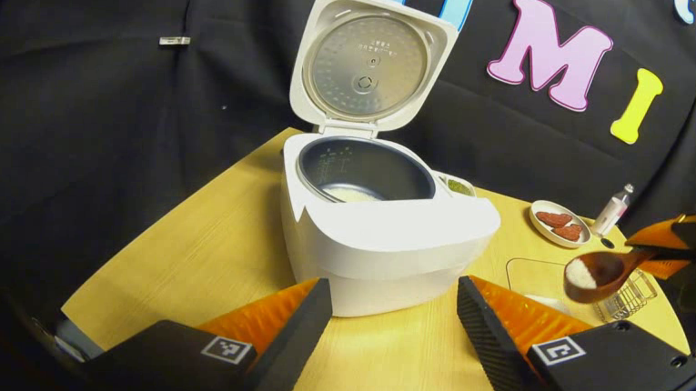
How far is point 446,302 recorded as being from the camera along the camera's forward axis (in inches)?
15.83

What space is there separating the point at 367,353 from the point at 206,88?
2.887ft

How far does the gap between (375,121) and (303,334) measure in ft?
1.444

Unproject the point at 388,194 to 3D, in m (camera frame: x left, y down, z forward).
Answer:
(-0.071, -0.002, 0.507)

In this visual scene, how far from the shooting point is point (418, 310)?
0.384 metres

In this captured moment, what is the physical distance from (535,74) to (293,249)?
0.775 metres

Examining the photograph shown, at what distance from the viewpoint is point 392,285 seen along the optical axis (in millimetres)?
297

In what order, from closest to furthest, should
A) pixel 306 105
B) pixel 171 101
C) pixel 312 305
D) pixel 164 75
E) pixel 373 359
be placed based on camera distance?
pixel 312 305, pixel 373 359, pixel 306 105, pixel 164 75, pixel 171 101

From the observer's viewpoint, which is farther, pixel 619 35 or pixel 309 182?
pixel 619 35

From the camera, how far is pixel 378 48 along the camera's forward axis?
381mm

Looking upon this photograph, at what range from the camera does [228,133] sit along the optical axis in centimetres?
89.1

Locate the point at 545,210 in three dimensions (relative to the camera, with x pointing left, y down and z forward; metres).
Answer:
(-0.557, 0.071, 0.697)

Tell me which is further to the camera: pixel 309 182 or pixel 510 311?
pixel 309 182

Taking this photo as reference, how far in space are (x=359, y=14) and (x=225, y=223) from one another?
0.422 m

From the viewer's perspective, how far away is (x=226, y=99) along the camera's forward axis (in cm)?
81.5

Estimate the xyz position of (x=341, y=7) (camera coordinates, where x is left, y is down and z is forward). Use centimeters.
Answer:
(1.9, -28.2, 31.4)

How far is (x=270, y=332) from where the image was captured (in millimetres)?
105

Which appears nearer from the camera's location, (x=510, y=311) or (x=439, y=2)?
(x=510, y=311)

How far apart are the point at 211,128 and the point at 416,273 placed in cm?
84.7

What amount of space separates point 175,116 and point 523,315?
1005mm

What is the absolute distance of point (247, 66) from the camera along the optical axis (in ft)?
2.457

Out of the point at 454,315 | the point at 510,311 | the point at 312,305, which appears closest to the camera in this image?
the point at 510,311

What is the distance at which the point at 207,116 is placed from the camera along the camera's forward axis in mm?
836
